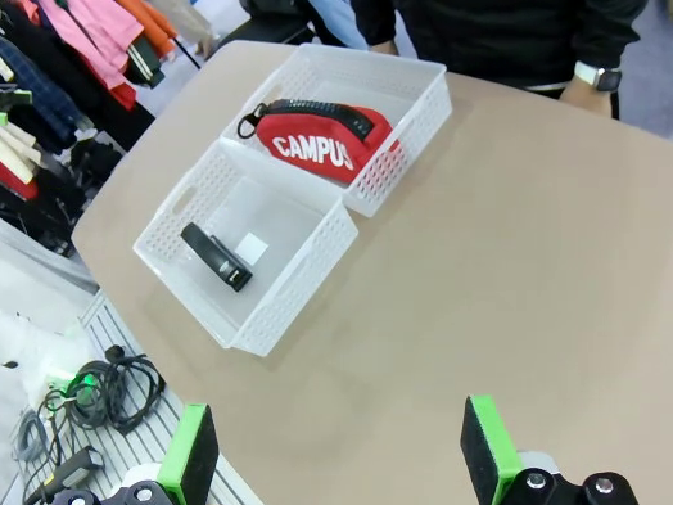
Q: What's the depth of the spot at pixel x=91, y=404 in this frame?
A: 82.4 centimetres
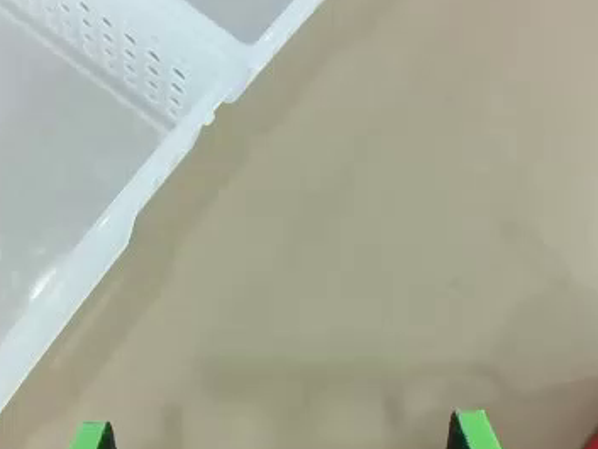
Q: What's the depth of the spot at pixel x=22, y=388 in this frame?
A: 23.6 centimetres
